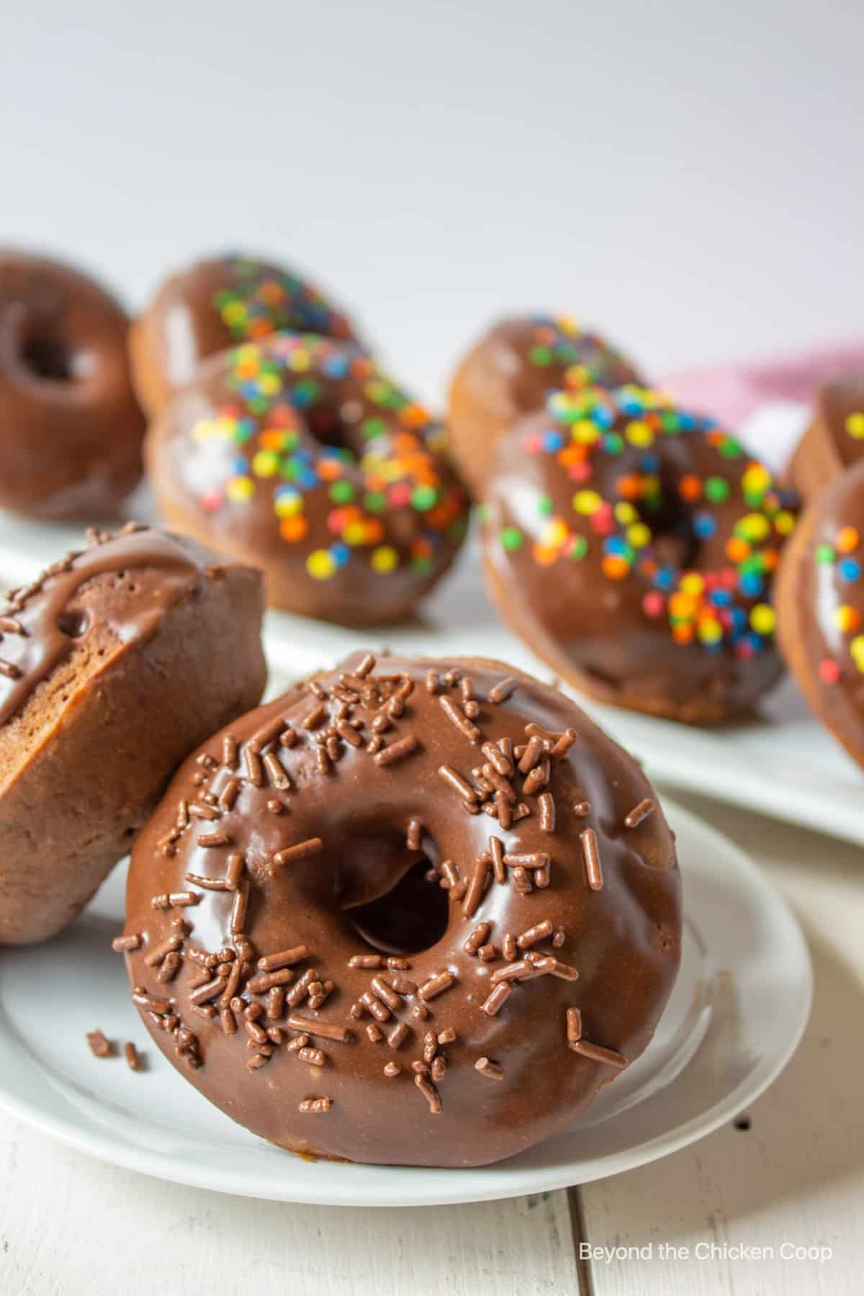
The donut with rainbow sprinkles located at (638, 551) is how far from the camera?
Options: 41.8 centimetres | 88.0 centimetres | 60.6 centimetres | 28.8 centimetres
41.8 centimetres
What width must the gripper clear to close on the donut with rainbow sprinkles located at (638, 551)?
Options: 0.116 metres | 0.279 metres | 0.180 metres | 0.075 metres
0.075 metres
